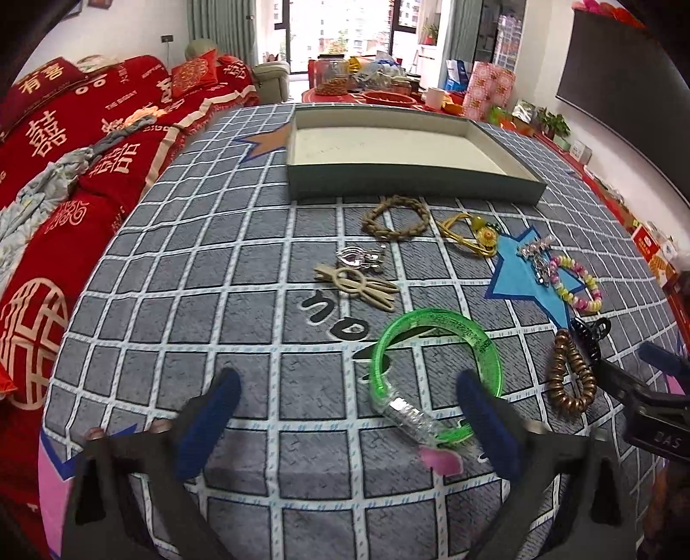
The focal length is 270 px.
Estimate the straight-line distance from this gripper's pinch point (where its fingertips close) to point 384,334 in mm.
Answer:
25

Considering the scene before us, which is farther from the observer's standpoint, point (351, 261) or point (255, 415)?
point (351, 261)

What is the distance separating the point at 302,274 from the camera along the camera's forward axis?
0.17 m

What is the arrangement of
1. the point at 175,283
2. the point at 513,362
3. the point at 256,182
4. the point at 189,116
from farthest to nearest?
the point at 189,116, the point at 256,182, the point at 175,283, the point at 513,362

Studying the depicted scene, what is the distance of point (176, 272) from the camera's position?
0.17m

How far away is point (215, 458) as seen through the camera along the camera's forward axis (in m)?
0.10

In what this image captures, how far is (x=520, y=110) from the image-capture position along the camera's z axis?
1.72m

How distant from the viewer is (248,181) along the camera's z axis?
246 millimetres

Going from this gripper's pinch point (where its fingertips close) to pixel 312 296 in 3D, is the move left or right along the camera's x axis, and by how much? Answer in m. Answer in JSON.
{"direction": "left", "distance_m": 0.022}

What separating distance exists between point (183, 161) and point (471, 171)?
36.1 centimetres

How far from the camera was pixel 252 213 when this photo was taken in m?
0.21

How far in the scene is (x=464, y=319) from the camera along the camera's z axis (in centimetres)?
14.6

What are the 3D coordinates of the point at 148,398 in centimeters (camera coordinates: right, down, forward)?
(-11.9, 6.2, 11.7)

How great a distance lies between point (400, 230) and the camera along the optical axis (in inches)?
7.64

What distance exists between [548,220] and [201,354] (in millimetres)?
358

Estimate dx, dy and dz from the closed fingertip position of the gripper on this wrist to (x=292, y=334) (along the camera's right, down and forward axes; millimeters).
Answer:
(-31, -13, 18)

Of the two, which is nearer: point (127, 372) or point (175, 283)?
point (127, 372)

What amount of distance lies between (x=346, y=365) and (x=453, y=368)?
0.06 meters

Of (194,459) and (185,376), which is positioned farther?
(185,376)

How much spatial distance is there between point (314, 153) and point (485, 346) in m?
0.27

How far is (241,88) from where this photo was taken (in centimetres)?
144.1

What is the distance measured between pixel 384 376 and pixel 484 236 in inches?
5.76

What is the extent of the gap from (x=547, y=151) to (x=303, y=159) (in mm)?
571

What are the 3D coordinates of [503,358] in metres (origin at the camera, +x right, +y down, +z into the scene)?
(0.097, 0.039, 0.142)

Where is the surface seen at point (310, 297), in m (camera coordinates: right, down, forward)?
(-0.023, 0.002, 0.163)

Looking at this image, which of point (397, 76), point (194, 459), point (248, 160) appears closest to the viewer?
point (194, 459)

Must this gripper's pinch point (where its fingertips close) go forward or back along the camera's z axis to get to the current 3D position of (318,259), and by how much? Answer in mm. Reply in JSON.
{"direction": "forward", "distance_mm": 52}
